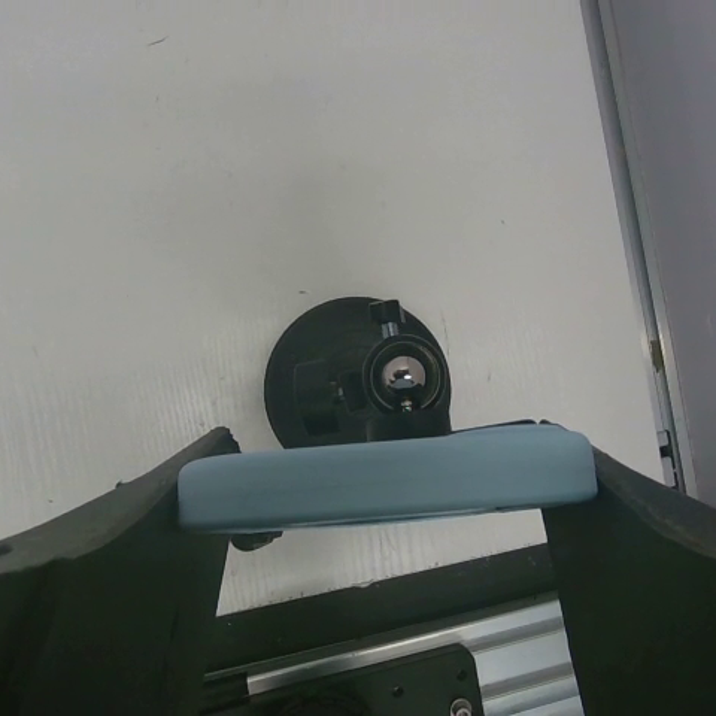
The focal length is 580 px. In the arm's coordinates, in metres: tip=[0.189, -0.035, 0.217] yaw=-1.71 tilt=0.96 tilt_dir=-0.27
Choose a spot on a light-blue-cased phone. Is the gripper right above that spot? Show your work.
Light-blue-cased phone: at (346, 490)
Where the gripper would land: (387, 434)
Gap right in the picture ≈ -0.015 m
Gap up in the picture ≈ -0.007 m
Picture right, in the arm's axes = (cos(yaw), sin(yaw)) = (cos(-1.71), sin(-1.71)) = (-0.139, -0.990)
Picture up, in the arm's axes = (-sin(yaw), cos(yaw)) = (0.990, -0.139)
Move = gap right × picture right + gap up × picture up = -0.015 × (-0.139, -0.990) + (-0.007) × (0.990, -0.139) = (-0.005, 0.016) m
Target = tip + move = (0.189, -0.035) + (-0.005, 0.016) = (0.184, -0.019) m
Length of the move = √((-0.005)² + 0.016²) = 0.017 m
Lined up (within 0.02 m)? 0.017 < 0.02, so yes
